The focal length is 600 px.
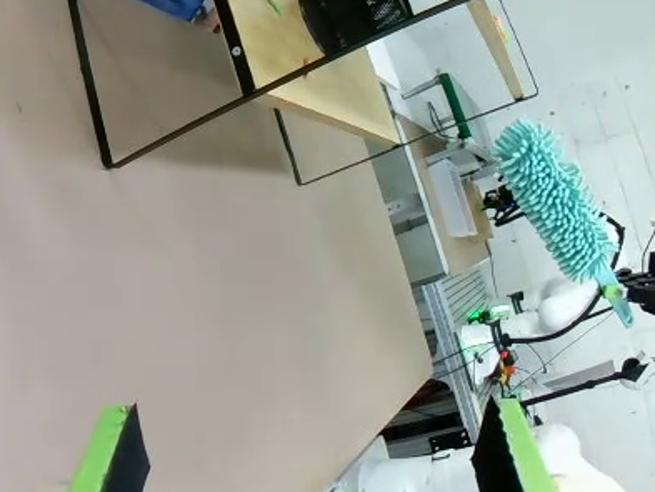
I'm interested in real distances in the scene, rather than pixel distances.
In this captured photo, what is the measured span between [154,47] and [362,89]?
0.26 meters

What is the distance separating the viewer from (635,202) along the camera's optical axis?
11.552ft

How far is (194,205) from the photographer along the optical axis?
64.0cm

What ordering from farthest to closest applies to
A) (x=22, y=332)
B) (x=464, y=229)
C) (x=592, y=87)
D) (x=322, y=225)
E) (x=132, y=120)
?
(x=592, y=87)
(x=464, y=229)
(x=322, y=225)
(x=132, y=120)
(x=22, y=332)

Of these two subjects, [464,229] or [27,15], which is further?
[464,229]

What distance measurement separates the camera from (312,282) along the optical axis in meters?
0.86

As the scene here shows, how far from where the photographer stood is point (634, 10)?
346.3 cm

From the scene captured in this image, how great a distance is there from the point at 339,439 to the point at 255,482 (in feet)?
0.73

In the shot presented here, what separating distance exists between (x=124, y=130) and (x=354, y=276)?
1.817 ft

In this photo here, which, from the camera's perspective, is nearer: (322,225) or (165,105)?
(165,105)

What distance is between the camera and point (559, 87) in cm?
374.6

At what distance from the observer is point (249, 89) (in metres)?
0.45

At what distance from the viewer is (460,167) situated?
3.38 m

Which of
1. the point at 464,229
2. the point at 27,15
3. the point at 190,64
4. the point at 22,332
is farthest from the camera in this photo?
the point at 464,229

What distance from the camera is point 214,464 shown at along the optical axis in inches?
20.65

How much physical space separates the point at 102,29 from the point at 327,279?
0.50m

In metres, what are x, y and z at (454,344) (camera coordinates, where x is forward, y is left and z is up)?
(2.655, -0.576, -0.441)

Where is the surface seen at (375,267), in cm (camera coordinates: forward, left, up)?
(114.7, -9.3, -4.1)

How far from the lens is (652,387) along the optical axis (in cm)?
349.0

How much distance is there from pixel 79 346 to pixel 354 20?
436 millimetres

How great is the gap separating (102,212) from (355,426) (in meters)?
0.50

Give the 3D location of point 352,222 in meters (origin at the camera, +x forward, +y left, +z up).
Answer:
(1.106, -0.047, 0.043)

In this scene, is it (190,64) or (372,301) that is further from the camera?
(372,301)
